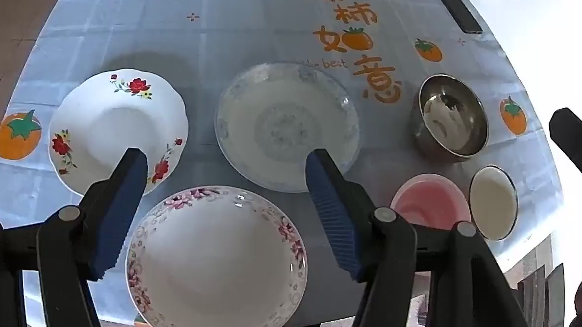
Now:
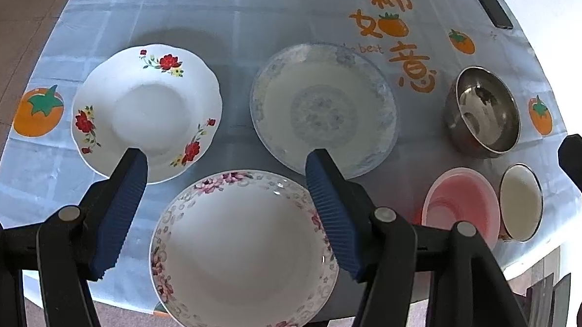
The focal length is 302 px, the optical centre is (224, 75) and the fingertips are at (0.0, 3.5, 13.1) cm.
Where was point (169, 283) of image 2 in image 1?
[146, 294]
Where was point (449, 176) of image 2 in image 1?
[415, 183]
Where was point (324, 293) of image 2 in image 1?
[294, 300]
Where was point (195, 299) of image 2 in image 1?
[171, 308]
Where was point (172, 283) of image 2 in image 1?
[149, 294]
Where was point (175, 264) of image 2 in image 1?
[150, 276]
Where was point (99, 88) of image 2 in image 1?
[73, 112]
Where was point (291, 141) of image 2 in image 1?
[255, 157]
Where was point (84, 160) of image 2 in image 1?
[62, 181]
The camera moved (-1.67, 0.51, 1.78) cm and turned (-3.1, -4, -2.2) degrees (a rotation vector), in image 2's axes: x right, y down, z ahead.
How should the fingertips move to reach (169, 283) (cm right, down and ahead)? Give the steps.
Match in image 1: (146, 294)
Lens distortion: too large to triangulate
Depth by eye ≈ 22.8 cm
Right of the camera ≈ -5.1 cm
Down from the camera ≈ 19.3 cm
From the fingertips = (right, down, depth) - fingertips = (-5.1, 19.3, 22.8) - (0.0, 3.5, 13.1) = (-5.1, 15.8, 9.7) cm
Between the fingers? no
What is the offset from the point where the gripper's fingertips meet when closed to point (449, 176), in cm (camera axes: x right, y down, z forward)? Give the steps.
Match in image 1: (415, 183)
Lens distortion: too large to triangulate
Depth by eye ≈ 23.7 cm
Right of the camera ≈ 23.6 cm
Down from the camera ≈ 10.6 cm
From the fingertips = (right, down, depth) - fingertips = (23.6, 10.6, 23.7) - (0.0, 3.5, 13.1) = (23.6, 7.1, 10.6) cm
Between the fingers? no
